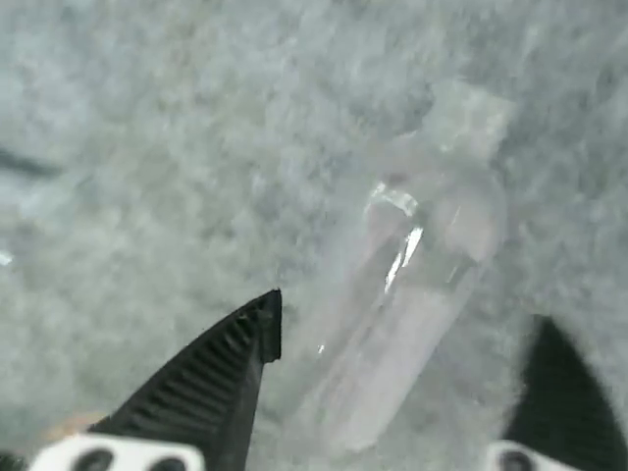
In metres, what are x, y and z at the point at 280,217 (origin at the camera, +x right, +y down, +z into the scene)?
(-0.015, -0.006, 0.149)

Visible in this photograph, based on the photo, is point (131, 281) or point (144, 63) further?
point (131, 281)

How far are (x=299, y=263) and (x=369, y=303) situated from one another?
0.099ft

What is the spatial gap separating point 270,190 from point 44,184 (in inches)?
2.92

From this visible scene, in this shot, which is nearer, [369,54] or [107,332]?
[369,54]

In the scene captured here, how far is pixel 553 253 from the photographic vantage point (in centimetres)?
15.5

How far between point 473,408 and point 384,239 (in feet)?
0.289

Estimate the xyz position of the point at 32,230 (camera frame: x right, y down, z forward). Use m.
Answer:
(-0.100, -0.002, 0.154)

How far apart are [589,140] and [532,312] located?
2.54 inches

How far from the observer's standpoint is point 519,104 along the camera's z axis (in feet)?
0.436

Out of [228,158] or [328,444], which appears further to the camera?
[328,444]

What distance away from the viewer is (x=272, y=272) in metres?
0.159

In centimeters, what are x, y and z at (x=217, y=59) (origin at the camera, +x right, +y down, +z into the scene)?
(-3.0, -5.1, 12.7)

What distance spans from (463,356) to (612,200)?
76mm

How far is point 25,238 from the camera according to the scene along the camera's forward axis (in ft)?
0.510

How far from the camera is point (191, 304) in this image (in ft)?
0.550

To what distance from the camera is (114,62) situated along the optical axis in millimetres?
128

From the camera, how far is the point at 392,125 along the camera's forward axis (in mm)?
135

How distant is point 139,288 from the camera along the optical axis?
0.165 m

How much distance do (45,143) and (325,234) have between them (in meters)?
0.093

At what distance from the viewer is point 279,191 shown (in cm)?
14.5
